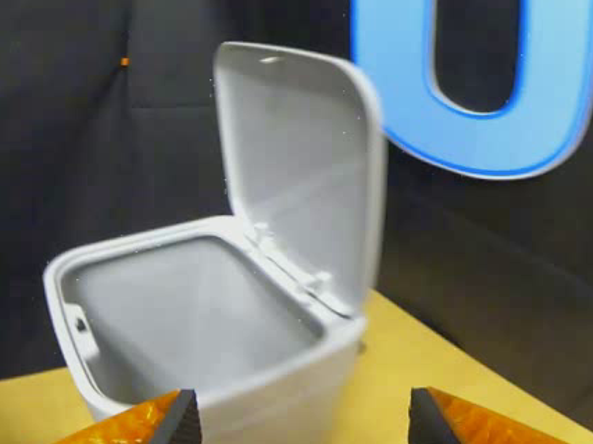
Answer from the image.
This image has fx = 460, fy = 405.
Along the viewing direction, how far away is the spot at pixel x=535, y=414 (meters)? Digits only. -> 0.510
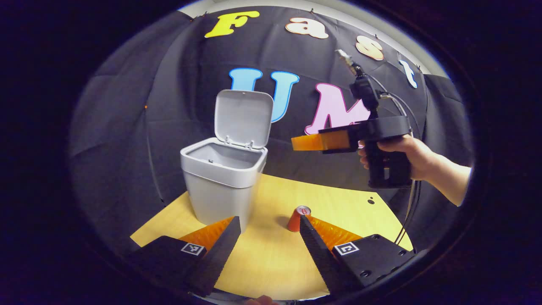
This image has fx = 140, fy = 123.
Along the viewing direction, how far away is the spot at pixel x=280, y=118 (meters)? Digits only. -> 0.622
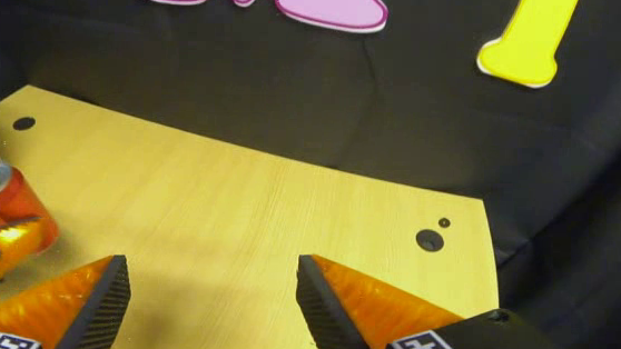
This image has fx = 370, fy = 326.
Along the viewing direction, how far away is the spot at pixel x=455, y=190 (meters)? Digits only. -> 0.714
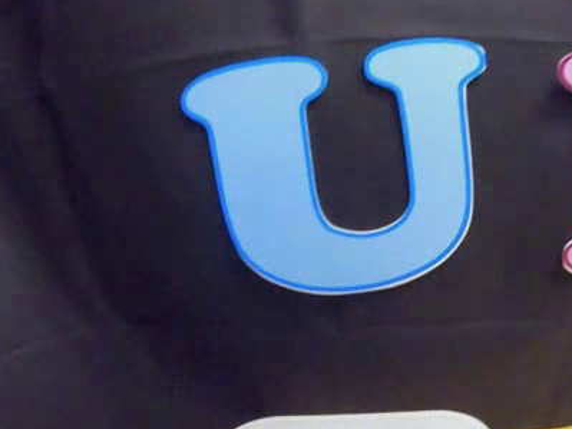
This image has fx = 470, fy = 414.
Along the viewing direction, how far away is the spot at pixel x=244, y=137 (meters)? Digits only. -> 0.500
